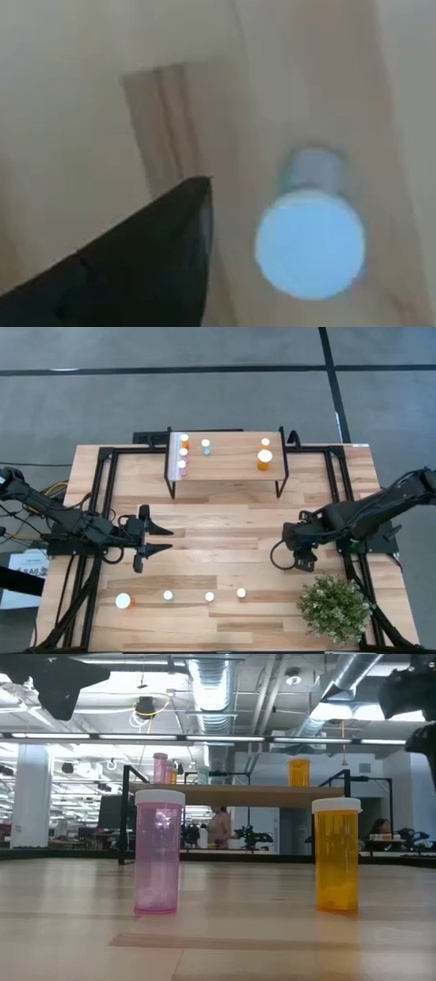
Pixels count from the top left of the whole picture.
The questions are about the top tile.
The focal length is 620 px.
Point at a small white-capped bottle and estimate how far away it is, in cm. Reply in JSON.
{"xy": [312, 245], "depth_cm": 15.1}
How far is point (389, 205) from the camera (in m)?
0.210
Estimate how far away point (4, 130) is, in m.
0.215
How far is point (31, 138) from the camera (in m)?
0.215
